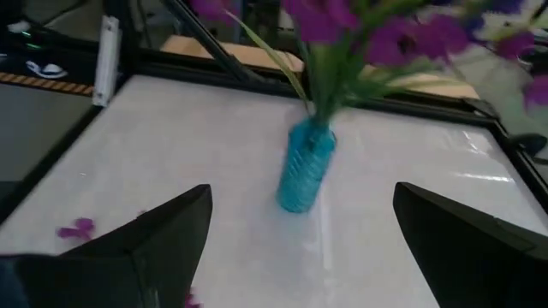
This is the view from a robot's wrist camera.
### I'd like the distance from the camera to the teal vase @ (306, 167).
30.9 cm

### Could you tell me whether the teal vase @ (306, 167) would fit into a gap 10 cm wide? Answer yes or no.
Yes

